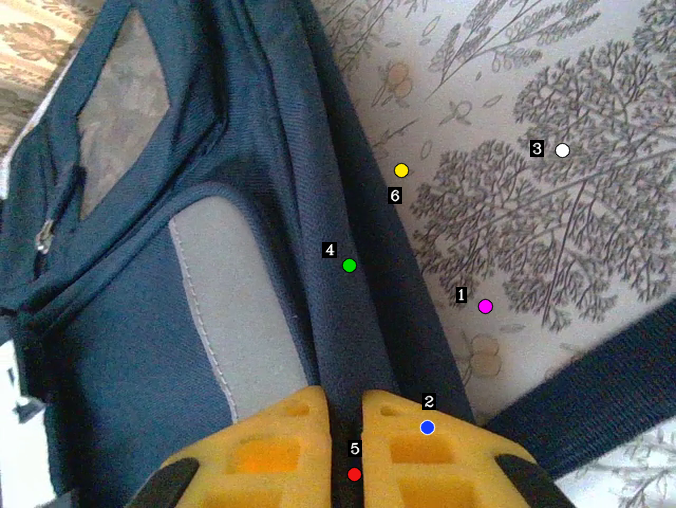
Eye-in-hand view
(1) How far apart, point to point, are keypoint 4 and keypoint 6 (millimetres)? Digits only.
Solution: 73
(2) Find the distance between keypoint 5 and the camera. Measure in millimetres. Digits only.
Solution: 80
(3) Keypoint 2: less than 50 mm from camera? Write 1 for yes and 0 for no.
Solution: 0
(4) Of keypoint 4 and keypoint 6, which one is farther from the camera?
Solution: keypoint 6
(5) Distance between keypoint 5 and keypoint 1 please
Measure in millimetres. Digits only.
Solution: 85
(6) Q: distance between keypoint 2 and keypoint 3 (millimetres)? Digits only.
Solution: 104
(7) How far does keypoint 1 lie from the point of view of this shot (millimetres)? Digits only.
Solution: 146
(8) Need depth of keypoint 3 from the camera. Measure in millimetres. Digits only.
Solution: 132
